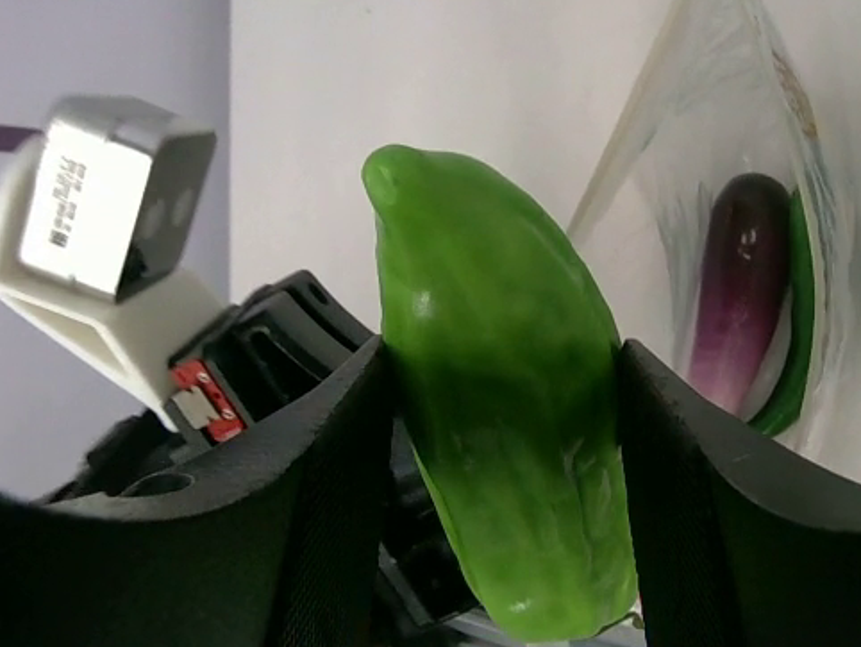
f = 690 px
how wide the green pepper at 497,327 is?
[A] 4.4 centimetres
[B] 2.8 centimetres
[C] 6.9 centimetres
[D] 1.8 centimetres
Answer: [A]
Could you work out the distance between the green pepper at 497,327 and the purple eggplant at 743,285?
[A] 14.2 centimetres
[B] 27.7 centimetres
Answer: [B]
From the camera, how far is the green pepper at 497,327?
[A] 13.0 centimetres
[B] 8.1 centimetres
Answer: [A]
